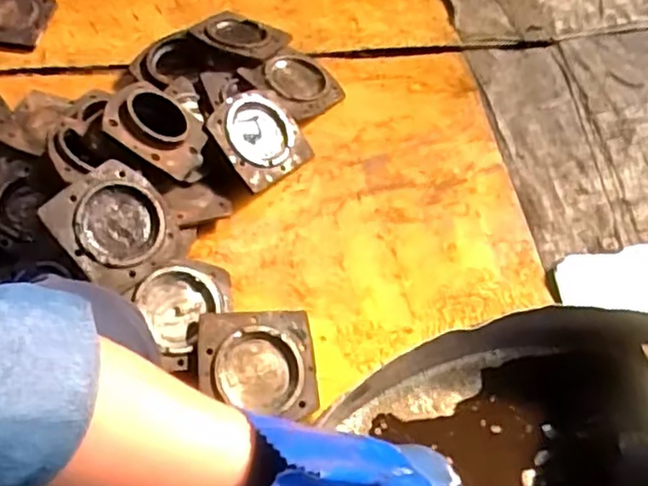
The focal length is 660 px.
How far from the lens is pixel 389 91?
114.9 cm

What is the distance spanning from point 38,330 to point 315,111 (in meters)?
0.825

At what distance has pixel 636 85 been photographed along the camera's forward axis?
48.29 inches

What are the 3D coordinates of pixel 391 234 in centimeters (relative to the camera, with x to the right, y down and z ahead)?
(9.6, -1.3, 98.4)

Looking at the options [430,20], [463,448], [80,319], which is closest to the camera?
[80,319]

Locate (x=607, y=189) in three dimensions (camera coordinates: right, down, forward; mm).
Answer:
(441, -85, 1091)

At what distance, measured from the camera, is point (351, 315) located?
0.894m

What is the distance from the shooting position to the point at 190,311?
838mm

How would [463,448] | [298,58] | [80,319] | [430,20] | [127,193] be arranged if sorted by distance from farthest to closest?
1. [430,20]
2. [298,58]
3. [127,193]
4. [463,448]
5. [80,319]

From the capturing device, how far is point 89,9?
1266 mm

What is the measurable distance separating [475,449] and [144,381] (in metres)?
0.288

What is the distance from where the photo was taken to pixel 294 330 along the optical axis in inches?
33.35

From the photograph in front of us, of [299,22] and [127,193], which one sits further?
[299,22]

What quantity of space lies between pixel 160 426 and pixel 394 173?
0.755 meters

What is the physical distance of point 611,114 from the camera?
1.180m

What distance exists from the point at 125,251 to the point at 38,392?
1.848ft

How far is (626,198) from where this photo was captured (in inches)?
42.93

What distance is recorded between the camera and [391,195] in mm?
1016

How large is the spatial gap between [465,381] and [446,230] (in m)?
0.468

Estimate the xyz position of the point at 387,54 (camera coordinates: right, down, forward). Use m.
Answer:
(0.111, -0.339, 1.193)

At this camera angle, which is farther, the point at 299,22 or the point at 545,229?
the point at 299,22

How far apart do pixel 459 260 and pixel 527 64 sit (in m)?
0.483

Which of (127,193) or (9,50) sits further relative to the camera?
(9,50)
